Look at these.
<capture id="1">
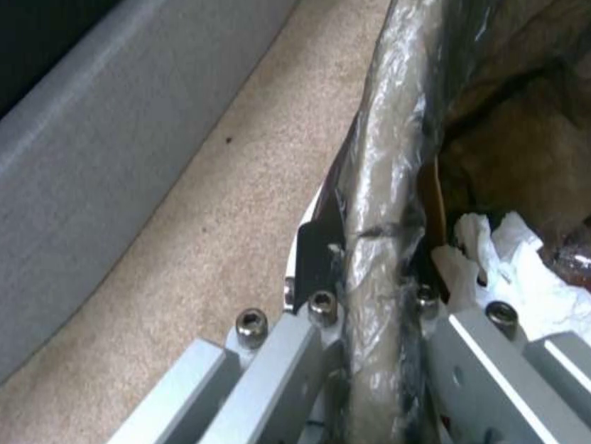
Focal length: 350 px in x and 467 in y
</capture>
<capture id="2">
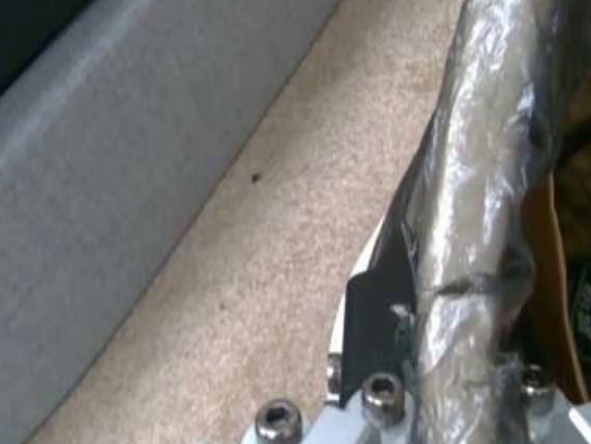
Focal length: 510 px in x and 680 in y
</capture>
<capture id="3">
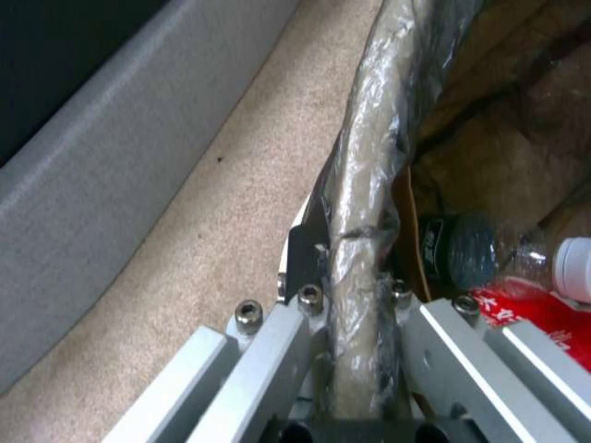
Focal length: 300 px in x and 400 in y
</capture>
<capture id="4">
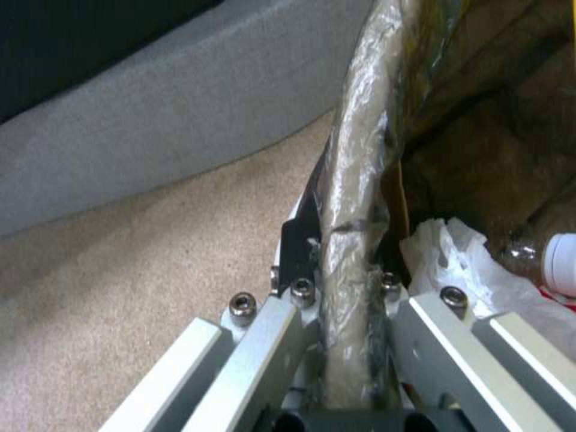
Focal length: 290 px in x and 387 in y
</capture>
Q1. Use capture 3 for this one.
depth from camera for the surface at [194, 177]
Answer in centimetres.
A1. 50.3

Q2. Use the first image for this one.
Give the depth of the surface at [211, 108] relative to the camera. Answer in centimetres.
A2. 49.8

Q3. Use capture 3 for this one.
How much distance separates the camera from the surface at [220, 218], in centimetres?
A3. 46.1

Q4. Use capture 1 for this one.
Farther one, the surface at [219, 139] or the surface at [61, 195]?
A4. surface at [219, 139]

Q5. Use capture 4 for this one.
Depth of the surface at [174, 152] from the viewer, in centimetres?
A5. 43.0

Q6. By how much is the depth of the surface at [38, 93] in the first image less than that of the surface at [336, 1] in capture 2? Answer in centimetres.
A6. 28.6

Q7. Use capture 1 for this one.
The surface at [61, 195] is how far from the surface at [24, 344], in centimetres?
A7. 15.8

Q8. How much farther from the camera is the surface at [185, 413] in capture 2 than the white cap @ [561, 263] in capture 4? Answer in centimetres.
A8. 24.3

